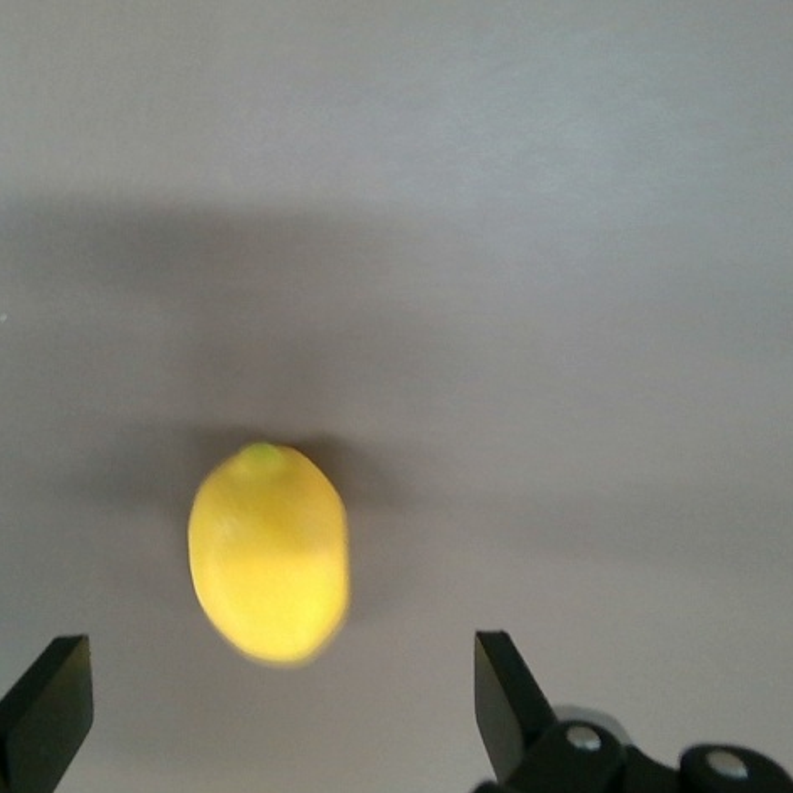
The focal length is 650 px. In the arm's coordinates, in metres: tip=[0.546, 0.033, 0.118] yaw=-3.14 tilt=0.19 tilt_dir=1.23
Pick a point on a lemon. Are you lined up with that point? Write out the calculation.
Lemon: pixel (266, 531)
Where the gripper would land: (307, 508)
Gap right in the image ≈ -0.014 m
Gap up in the image ≈ -0.005 m
Image right, in the arm's axes = (cos(yaw), sin(yaw)) = (cos(-3.14), sin(-3.14)) = (-1.000, -0.002)
Image up, in the arm's axes = (-sin(yaw), cos(yaw)) = (0.002, -1.000)
Move = gap right · image right + gap up · image up = -0.014 · (-1.000, -0.002) + (-0.005) · (0.002, -1.000) = (0.014, 0.005) m
Goal = tip + move = (0.546, 0.033) + (0.014, 0.005) = (0.560, 0.038) m
Distance to move = √(0.014² + 0.005²) = 0.015 m
Lined up (within 0.02 m)? 0.015 < 0.02, so yes
